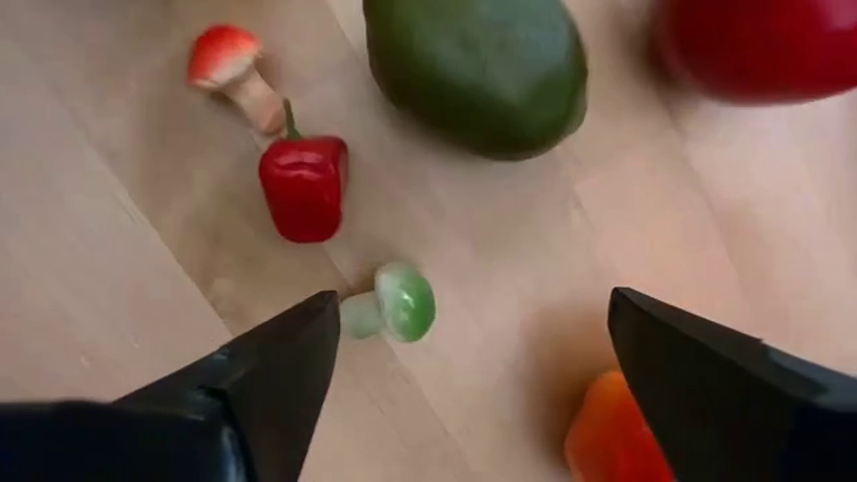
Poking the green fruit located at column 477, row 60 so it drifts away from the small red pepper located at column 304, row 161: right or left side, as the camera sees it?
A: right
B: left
B
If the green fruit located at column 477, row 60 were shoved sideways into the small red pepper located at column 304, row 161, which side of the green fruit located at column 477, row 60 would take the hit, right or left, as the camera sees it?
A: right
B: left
B
